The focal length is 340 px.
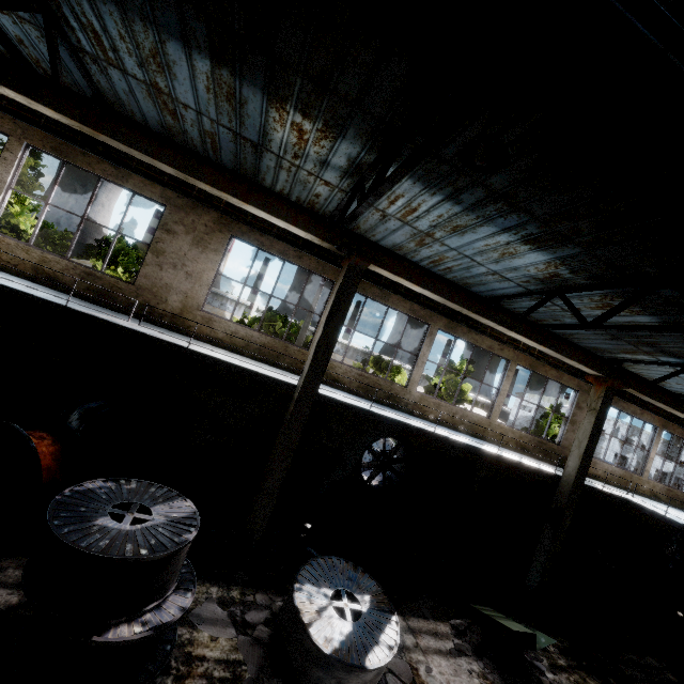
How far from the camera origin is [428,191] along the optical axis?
26.7 ft

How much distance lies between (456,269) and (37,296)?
1179 centimetres

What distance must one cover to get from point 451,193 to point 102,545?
8.97 meters

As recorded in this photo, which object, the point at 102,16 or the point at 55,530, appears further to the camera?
the point at 102,16

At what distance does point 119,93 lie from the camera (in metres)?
8.88

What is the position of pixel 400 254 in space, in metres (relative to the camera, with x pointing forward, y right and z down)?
(12.62, 2.15, -3.22)

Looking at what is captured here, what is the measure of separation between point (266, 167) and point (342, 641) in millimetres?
10987

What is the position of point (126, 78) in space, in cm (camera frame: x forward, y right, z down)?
(812, -511, -625)

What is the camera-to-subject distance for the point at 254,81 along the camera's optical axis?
21.9ft

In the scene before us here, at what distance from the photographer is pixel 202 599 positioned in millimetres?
6465

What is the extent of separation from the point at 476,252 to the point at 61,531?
35.8ft

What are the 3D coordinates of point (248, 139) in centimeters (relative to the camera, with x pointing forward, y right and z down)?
(877, -240, -519)

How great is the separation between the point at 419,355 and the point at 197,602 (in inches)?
387

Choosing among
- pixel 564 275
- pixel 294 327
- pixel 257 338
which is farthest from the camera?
pixel 294 327

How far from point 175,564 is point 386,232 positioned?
10002 mm

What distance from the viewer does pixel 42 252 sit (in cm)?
961

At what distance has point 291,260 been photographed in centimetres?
1154

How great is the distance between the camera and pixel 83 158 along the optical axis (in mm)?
9742

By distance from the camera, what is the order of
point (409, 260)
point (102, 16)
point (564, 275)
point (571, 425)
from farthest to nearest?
point (571, 425), point (409, 260), point (564, 275), point (102, 16)

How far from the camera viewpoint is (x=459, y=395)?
102ft

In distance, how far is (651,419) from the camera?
55.4 feet

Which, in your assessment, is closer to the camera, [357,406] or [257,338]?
[357,406]
